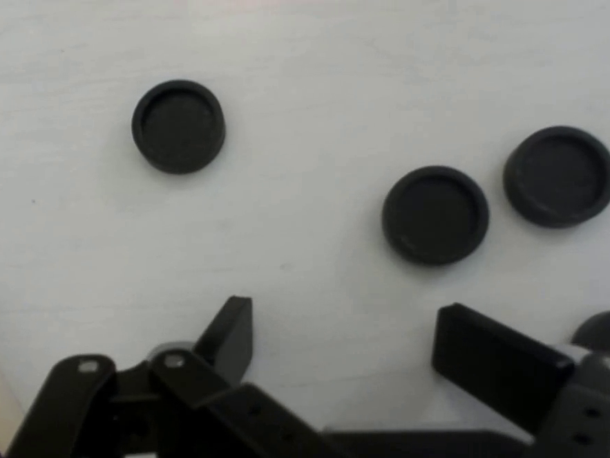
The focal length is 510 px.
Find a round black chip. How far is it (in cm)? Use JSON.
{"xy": [177, 115], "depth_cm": 17.2}
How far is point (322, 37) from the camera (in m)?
0.177
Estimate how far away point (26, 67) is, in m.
0.187
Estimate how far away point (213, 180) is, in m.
0.173
